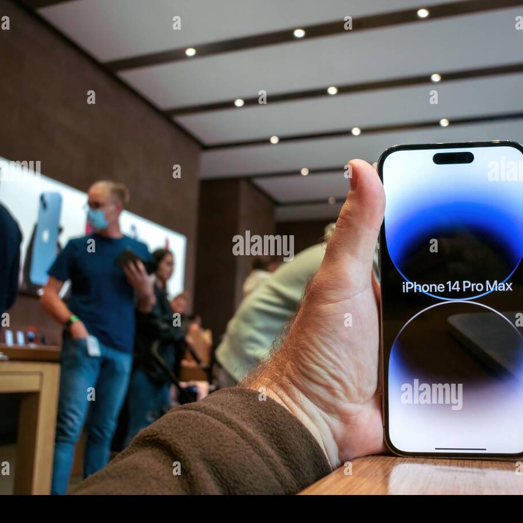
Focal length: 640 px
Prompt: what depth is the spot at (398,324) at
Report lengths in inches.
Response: 12.9 in

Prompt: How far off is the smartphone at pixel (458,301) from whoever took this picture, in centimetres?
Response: 32.2 cm

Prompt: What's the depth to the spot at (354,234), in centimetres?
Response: 33.4 cm

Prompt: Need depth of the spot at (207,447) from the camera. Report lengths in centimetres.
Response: 25.6 cm

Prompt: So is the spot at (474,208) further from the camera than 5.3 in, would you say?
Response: yes

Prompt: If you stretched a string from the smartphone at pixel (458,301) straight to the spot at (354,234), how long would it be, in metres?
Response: 0.063 m

